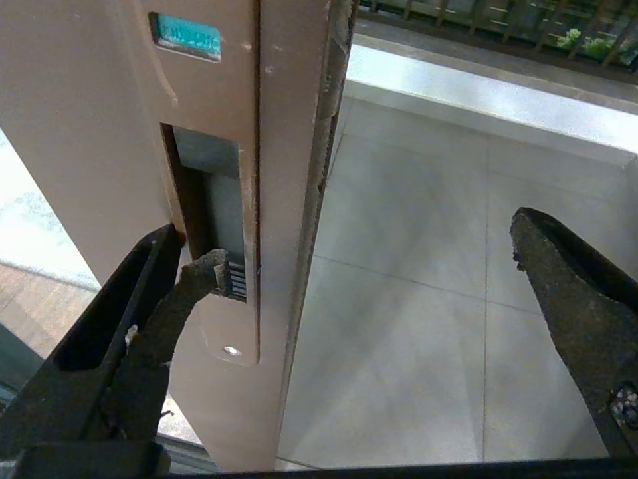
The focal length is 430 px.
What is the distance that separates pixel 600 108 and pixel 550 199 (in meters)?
0.43

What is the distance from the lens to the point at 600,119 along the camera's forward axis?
158.8cm

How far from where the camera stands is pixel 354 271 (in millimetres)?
1249

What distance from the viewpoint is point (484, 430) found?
3.525 feet

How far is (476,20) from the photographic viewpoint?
1563mm

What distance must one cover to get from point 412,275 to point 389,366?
28.0 cm

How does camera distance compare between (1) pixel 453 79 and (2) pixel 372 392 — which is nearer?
(2) pixel 372 392

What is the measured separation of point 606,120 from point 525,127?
28.2 cm

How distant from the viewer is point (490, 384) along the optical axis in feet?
3.69

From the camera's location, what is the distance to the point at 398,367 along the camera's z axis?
1.13 meters

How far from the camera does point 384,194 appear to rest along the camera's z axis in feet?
4.59

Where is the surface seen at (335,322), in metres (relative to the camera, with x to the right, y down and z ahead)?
(0.046, 0.226, 1.161)

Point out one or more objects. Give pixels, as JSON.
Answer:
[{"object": "glass balcony door", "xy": [288, 199]}]

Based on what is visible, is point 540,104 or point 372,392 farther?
point 540,104

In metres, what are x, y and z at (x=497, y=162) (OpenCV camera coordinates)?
(0.638, -0.274, 1.516)

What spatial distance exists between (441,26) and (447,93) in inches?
9.81

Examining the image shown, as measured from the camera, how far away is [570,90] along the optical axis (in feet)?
5.09
